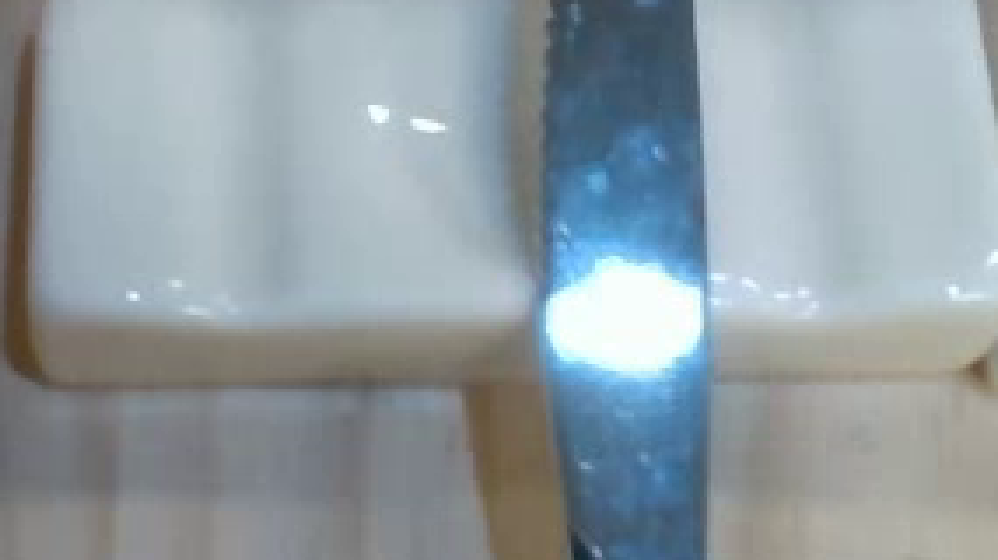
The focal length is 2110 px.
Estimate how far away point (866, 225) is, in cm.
22.5
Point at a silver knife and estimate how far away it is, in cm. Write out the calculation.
Location: (628, 253)
Opposite edges: (544, 358), (709, 358)
Size in the image = 709 - 544 = 165 px
Physical size ~ 1.7 cm
Depth = focal length * physical size / size in the image = 2110 * 1.7 / 165 = 21.7 cm
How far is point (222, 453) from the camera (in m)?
0.239
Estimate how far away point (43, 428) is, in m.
0.239
